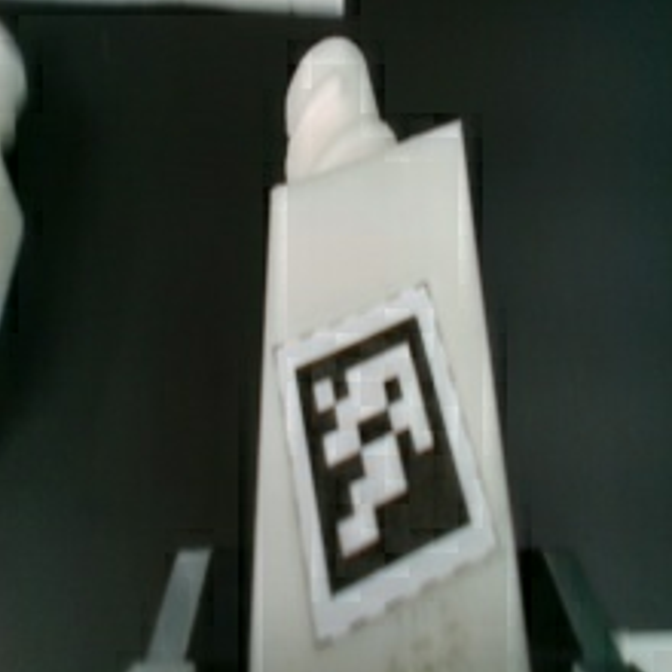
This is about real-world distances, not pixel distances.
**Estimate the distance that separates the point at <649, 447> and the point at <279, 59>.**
Straight-line distance, the point at <649, 447> to the point at <279, 59>: 168 millimeters.

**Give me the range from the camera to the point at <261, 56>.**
Measured from the camera, the point at <261, 56> is 199 millimeters away.

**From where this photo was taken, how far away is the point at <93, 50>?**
The photo places the point at <93, 50> at a depth of 193 millimeters.

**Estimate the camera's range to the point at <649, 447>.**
The camera is separated from the point at <649, 447> by 183 millimeters.

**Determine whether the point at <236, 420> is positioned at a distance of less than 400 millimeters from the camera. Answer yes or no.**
yes

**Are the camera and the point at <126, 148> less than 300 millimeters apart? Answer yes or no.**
yes

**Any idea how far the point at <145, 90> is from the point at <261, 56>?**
From the point at <145, 90> to the point at <261, 56> it is 46 millimeters.

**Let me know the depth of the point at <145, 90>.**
The point at <145, 90> sits 192 millimeters from the camera.

